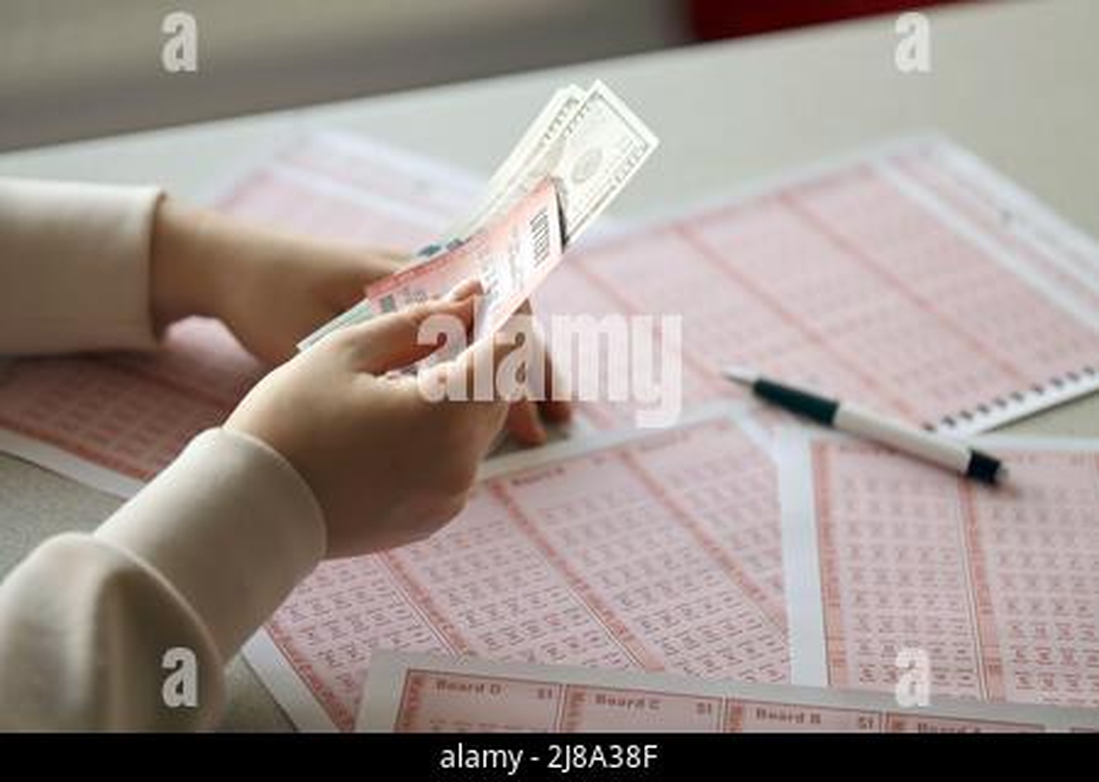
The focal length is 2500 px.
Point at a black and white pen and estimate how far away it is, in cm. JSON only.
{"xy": [875, 426], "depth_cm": 104.9}
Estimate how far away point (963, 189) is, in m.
1.22
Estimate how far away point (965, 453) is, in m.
1.03
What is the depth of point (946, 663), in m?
0.94
